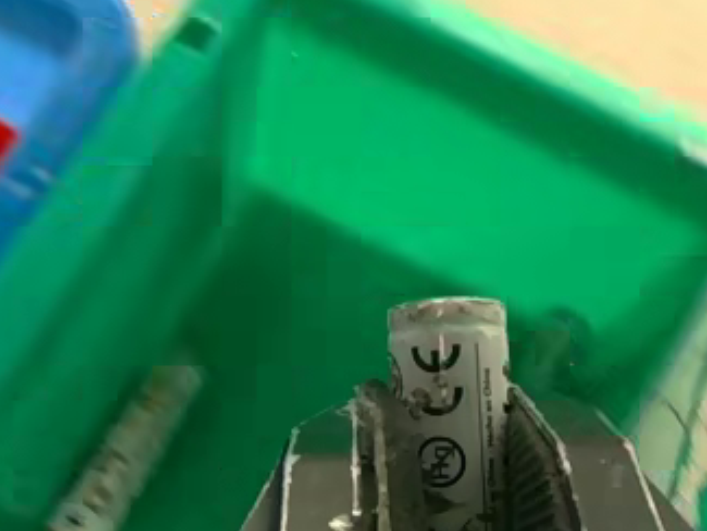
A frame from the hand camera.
How far is the point at (79, 255) from the silver-grey battery at (449, 484)?
Answer: 7.5 centimeters
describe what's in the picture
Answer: A gripper holds a pale cylindrical battery with CE markings over a green bin, with another blurry pale cylinder at lower left and part of a blue container at upper left.
Guess how far the silver-grey battery at (449, 484) is from the lens.
Answer: 9.0 centimeters
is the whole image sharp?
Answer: No, the markings near the gripper are readable but most of the background is blurry.
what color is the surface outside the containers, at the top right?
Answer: Light beige or tan
